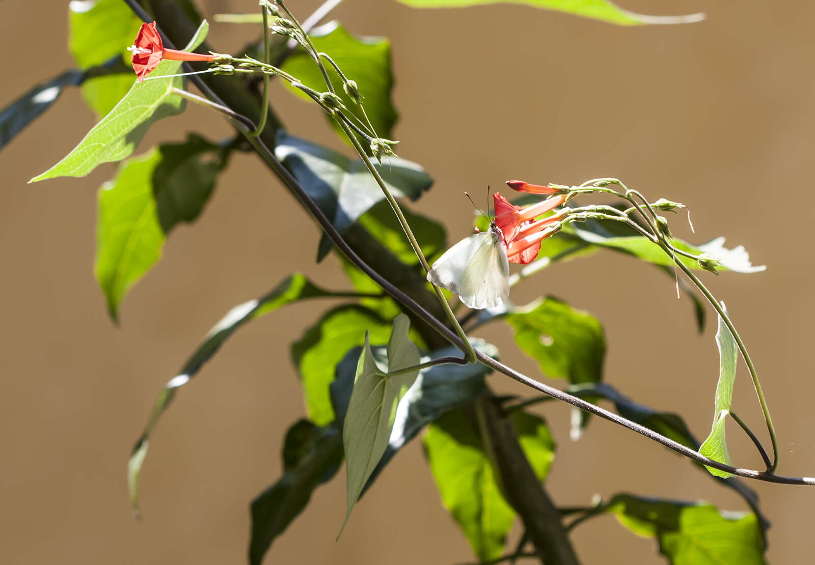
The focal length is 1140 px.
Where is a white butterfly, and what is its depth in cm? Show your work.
Position in the image: (475, 270)
Edge pixels: (447, 289), (505, 248)
Size in the image = √((505 − 447)² + (289 − 248)²) = 71 px
Real size ≈ 2.2 cm
Distance from the camera = focal length × real size / size in the image = 1140 × 2.2 / 71 = 35.3 cm
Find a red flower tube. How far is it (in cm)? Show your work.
Position in the image: (156, 52)
Edge pixels: (130, 49), (213, 57)
Size in the image = √((213 − 130)² + (57 − 49)²) = 83 px
Real size ≈ 2.6 cm
Distance from the camera = focal length × real size / size in the image = 1140 × 2.6 / 83 = 35.7 cm
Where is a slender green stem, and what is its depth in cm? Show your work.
Position in the image: (410, 238)
Edge pixels: (340, 119), (475, 361)
Size in the image = √((475 − 340)² + (361 − 119)²) = 277 px
Real size ≈ 8.0 cm
Distance from the camera = focal length × real size / size in the image = 1140 × 8.0 / 277 = 32.9 cm
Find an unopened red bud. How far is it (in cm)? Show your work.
Position in the image: (532, 188)
Edge pixels: (507, 184), (560, 191)
Size in the image = √((560 − 507)² + (191 − 184)²) = 53 px
Real size ≈ 1.8 cm
Distance from the camera = focal length × real size / size in the image = 1140 × 1.8 / 53 = 38.7 cm
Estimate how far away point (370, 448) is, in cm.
37.1
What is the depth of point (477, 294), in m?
0.346
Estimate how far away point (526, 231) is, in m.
0.374
